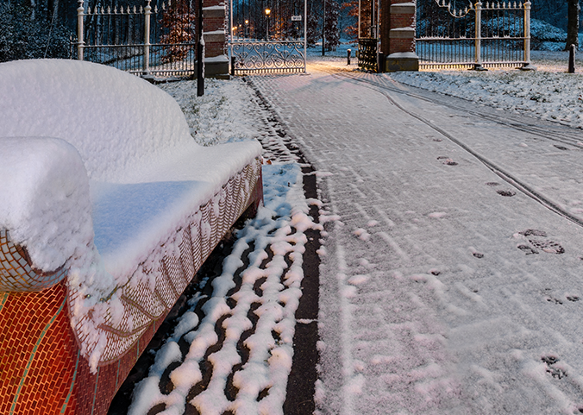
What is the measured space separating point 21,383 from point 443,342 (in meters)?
1.77

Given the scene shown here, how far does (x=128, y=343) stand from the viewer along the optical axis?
6.55ft

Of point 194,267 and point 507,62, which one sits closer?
point 194,267

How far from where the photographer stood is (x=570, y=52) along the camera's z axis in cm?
1862

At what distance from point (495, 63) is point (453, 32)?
7.42 ft

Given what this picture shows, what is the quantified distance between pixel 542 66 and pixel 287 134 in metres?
16.9

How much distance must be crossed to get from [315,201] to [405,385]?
278 centimetres

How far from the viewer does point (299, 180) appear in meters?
5.76

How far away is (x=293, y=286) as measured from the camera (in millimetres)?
3351

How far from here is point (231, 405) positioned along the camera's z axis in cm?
225

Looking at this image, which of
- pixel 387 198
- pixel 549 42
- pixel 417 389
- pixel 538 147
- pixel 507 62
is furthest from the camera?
pixel 549 42

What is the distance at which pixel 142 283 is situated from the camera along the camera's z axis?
208 cm

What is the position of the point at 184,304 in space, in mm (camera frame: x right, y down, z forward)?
(-568, 509, 3127)

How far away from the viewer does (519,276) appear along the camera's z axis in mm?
3420

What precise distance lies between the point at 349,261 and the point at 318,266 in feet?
0.66

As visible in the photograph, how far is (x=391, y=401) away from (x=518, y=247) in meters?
1.98

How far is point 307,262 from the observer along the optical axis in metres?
3.71

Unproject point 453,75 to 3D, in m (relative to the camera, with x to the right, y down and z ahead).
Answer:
(4.66, -3.87, 17.87)

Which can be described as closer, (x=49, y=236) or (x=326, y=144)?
(x=49, y=236)

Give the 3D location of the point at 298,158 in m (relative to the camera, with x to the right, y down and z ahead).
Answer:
(0.07, -0.57, 6.84)

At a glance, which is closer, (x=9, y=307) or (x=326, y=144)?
(x=9, y=307)

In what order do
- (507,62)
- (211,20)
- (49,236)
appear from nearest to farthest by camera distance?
1. (49,236)
2. (211,20)
3. (507,62)

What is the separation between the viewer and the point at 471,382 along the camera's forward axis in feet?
7.84
